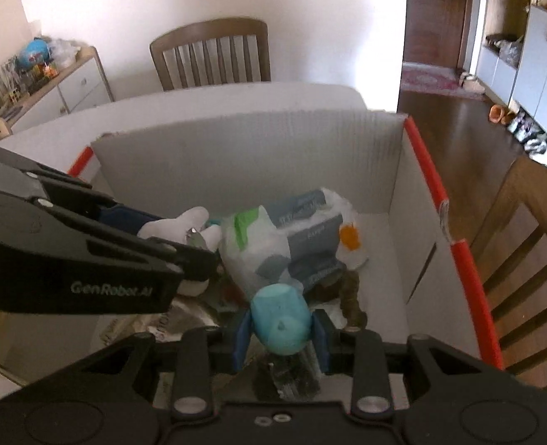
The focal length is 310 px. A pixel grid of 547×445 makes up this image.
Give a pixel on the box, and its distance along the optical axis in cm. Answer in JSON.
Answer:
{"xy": [473, 299], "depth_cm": 11.7}

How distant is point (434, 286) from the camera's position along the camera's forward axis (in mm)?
166

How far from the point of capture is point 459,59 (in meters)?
2.27

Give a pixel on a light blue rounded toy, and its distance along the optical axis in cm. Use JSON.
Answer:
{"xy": [279, 319], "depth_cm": 13.3}

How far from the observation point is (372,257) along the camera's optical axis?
0.26 m

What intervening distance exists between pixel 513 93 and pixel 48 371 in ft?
8.92

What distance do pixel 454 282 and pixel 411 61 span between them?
296.7 centimetres

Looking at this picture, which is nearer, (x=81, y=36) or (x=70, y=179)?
(x=70, y=179)

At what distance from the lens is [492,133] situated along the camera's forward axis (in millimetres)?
1707

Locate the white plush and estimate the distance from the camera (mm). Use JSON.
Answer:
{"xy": [173, 223], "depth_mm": 183}

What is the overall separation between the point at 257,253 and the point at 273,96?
0.37 m

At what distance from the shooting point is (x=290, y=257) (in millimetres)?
210

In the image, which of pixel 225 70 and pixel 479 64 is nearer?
pixel 225 70

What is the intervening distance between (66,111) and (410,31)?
2651 millimetres

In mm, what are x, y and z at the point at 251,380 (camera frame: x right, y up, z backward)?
(-16, -110, -197)

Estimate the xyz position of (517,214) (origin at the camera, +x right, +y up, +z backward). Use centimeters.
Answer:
(118.5, 6.1, -116.9)

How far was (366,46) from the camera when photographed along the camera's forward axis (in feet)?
3.42

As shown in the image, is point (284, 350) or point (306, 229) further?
point (306, 229)

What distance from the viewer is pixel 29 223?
3.04 inches

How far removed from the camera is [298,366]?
0.550 ft
